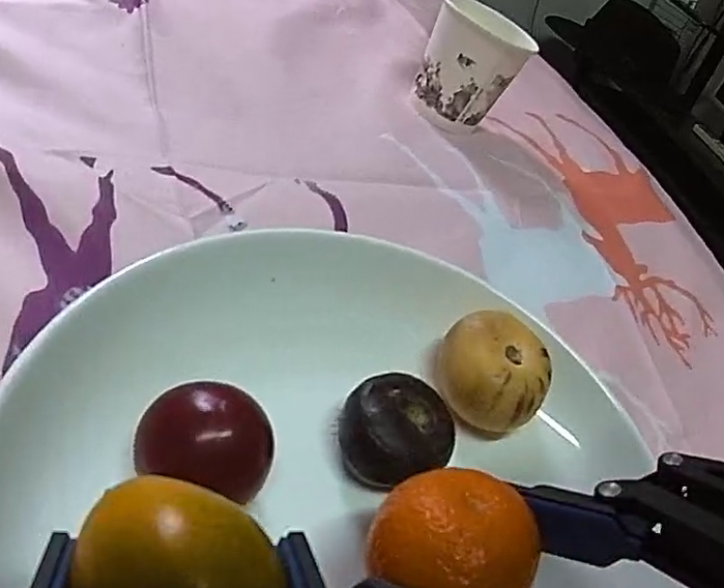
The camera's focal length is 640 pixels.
> From this vantage point, how far off is pixel (673,250)?
a) 43.8 centimeters
b) 167.4 centimeters
c) 85.7 centimeters
d) 327.3 centimeters
a)
> I'd like the distance from the camera to pixel (116,291).
a) 29.6 centimeters
b) 18.7 centimeters
b)
> how far away is pixel (412,109) from the camera in this shot
a) 76.9 centimeters
b) 43.0 centimeters
b)
> Pixel (662,19) to pixel (322,537), how far?
a) 77.2 centimeters
b) 150.9 centimeters
b)
> Report the point-to-point distance between pixel (578,230) and pixel (400,282).
a) 11.3 centimeters
b) 19.4 centimeters
b)
> Tell me the distance from the viewpoint to pixel (322,537).
a) 76.2 centimeters
b) 19.0 centimeters
c) 48.0 centimeters
d) 30.2 centimeters
b)
